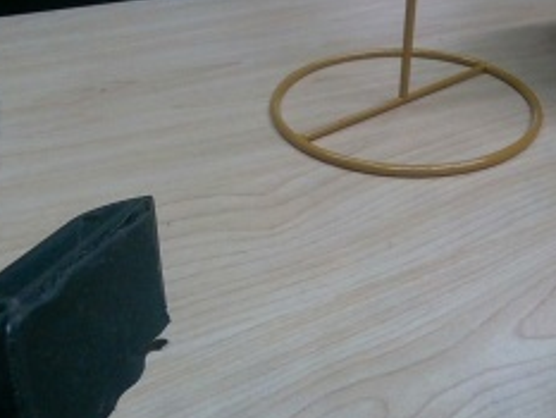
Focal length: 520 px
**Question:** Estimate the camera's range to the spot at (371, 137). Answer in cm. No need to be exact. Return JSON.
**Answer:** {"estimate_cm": 28}

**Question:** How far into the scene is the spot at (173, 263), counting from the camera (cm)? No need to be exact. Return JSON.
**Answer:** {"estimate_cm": 22}

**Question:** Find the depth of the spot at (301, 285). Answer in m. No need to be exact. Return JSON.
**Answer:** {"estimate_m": 0.20}

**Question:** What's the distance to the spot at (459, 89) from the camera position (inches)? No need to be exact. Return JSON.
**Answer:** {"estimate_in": 13}

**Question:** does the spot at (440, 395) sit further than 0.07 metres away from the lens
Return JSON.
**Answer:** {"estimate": true}

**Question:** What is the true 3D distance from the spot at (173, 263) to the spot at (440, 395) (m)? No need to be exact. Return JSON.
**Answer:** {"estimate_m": 0.11}

